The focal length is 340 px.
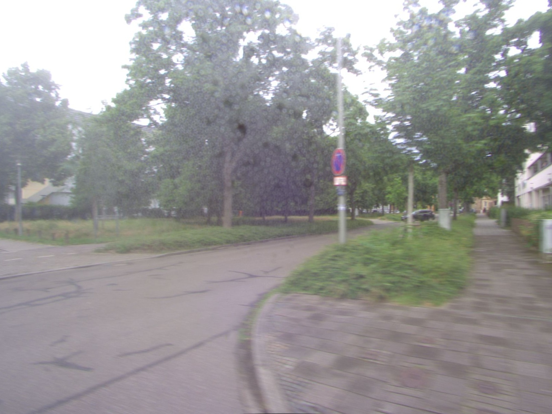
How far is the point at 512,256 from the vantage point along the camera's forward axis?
33.4 feet

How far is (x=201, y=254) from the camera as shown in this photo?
1317 centimetres

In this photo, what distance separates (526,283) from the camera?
6417 millimetres

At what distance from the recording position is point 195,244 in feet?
49.1

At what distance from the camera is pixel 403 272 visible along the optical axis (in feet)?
19.1

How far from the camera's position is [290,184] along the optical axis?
38.8 meters

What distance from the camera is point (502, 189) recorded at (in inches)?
2871

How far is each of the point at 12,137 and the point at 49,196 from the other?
74.1 feet

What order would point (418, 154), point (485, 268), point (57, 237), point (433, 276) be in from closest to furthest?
1. point (433, 276)
2. point (485, 268)
3. point (418, 154)
4. point (57, 237)

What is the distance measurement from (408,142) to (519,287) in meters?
5.26

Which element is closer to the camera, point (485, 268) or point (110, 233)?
point (485, 268)

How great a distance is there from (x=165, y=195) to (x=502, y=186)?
68.5 meters

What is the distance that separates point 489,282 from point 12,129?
2961cm

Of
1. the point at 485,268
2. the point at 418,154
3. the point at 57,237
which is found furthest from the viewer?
the point at 57,237

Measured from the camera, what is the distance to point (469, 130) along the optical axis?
9123 mm

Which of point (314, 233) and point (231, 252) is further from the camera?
point (314, 233)

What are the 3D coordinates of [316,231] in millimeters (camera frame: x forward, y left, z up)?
(25728, -3074, -1813)

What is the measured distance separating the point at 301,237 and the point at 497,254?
41.2ft

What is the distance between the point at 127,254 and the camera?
12724 mm

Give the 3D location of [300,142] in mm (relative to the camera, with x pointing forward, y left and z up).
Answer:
(21416, -1561, 3896)

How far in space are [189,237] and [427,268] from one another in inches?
444

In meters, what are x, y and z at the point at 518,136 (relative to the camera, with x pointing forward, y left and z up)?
(17.20, -12.40, 3.44)

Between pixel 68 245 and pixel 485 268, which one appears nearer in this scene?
pixel 485 268
